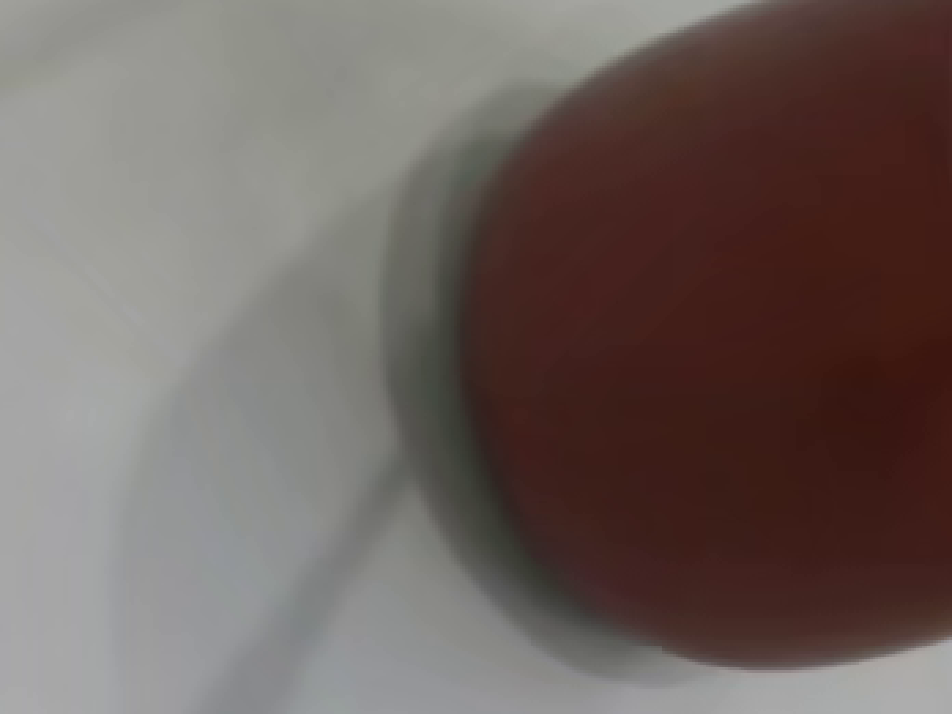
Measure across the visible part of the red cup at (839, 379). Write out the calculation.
Physical size ≈ 8.5 cm
Edge pixels: (756, 2), (899, 646)
Size in the image = √((899 − 756)² + (646 − 2)²) = 660 px
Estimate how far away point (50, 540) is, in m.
0.185
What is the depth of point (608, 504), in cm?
21.2
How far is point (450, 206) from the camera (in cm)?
24.0
